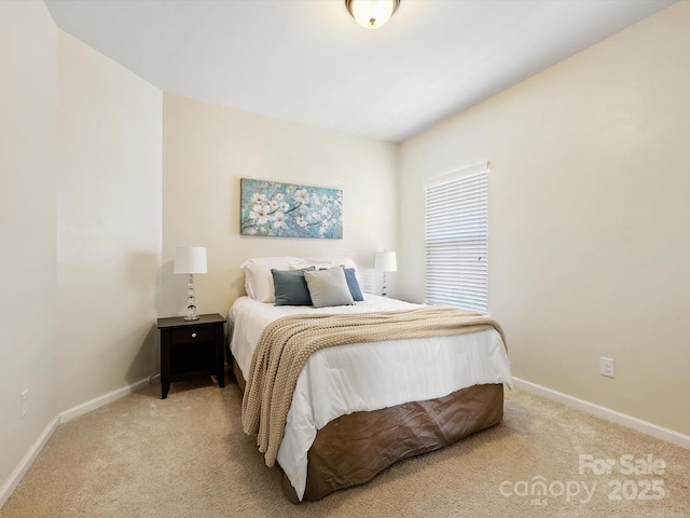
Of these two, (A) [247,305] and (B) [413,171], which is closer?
(A) [247,305]

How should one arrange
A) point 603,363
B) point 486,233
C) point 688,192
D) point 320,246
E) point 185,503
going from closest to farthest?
1. point 185,503
2. point 688,192
3. point 603,363
4. point 486,233
5. point 320,246

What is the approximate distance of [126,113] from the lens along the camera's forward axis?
2.59 m

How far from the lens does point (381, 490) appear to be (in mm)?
1500

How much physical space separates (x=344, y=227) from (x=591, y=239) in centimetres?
237

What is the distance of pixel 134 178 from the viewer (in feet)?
8.67

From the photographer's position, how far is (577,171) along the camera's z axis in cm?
239

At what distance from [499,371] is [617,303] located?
3.19ft

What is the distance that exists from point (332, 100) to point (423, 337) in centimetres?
241

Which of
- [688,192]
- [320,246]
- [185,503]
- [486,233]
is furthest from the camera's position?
[320,246]

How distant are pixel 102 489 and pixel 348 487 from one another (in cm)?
115

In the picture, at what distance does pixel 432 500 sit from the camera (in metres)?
1.44

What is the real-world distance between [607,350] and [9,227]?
3540 millimetres

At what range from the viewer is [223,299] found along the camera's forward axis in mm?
3213

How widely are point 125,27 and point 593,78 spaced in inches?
127

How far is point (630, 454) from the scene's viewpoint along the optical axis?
70.4 inches

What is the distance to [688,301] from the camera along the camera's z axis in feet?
6.18

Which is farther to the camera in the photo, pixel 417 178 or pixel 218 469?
pixel 417 178

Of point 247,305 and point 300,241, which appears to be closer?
point 247,305

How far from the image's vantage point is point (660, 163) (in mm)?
1993

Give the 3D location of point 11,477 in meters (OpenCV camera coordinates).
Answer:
(-1.53, 1.00, 1.48)

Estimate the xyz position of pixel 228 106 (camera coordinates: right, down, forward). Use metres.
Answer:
(-1.16, -1.52, 3.22)

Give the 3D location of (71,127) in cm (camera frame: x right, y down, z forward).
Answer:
(-186, -89, 220)
